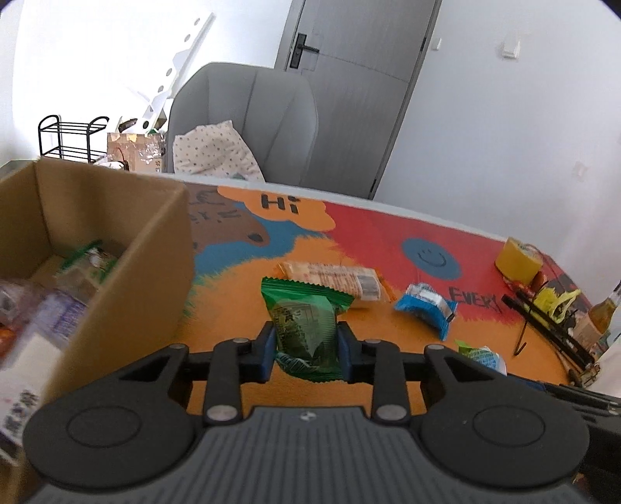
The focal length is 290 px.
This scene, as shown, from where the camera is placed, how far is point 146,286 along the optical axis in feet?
0.411

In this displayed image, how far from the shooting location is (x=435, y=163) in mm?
1314

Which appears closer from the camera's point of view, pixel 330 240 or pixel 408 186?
pixel 330 240

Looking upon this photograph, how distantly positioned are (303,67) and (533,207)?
1.448 m

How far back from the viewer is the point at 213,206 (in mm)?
344

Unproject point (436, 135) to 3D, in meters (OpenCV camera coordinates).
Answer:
(0.682, -0.654, 1.307)

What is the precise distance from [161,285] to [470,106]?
1.411 m

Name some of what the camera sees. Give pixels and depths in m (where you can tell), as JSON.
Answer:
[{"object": "long biscuit pack", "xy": [334, 282]}, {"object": "green snack packet", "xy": [305, 330], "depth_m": 0.137}, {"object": "blue pouch", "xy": [425, 308], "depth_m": 0.252}, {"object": "cardboard box", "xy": [128, 279], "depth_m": 0.107}]

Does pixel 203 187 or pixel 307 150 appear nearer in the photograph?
pixel 203 187

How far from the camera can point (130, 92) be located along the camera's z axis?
3.784ft

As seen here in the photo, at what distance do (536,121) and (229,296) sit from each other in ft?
3.565

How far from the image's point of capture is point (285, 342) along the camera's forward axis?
0.136m

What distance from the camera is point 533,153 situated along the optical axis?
2.302 ft

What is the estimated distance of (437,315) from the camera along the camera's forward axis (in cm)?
24.9

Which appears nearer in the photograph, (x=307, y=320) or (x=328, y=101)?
(x=307, y=320)

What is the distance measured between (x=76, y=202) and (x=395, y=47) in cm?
191.4

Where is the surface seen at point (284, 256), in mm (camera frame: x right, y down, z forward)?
(-23, -4, 300)

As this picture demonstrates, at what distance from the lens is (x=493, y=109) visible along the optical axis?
0.884 metres
